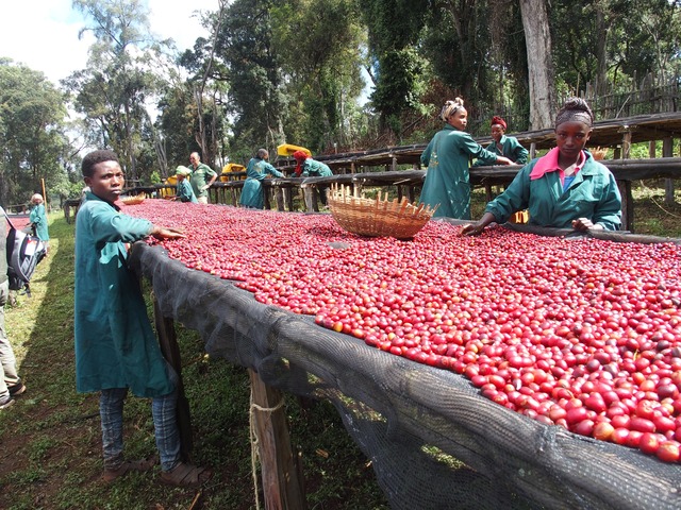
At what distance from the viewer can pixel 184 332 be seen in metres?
5.53

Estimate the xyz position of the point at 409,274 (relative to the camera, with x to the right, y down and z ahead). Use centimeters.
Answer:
(32, 9, 203)

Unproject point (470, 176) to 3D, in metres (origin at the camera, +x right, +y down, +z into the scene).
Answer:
(1.49, -0.89, 5.05)

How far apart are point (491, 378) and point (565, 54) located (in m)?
30.6

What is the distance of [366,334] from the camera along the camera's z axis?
1.31 meters

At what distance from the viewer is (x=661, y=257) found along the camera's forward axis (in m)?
2.08

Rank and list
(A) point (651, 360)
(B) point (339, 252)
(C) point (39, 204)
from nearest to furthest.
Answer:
(A) point (651, 360), (B) point (339, 252), (C) point (39, 204)

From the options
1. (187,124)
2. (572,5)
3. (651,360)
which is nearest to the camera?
(651,360)

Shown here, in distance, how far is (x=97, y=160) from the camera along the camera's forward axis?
280cm

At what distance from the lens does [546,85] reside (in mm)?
11914

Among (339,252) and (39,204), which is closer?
(339,252)

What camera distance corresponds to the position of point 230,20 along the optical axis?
1073 inches

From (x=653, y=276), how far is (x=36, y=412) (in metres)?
4.83

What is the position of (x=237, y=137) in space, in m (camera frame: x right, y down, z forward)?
(-7.49, -8.58, 32.19)

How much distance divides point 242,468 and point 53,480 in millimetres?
1331

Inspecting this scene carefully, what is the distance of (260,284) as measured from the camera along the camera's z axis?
192 centimetres

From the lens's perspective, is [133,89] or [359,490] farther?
[133,89]

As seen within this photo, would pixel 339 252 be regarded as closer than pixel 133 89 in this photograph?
Yes

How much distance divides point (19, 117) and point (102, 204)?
159 feet

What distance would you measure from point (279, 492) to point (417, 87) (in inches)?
781

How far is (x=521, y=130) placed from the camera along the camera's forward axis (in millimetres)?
17547

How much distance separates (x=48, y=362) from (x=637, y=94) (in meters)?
16.6

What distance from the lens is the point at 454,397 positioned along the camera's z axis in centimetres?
91
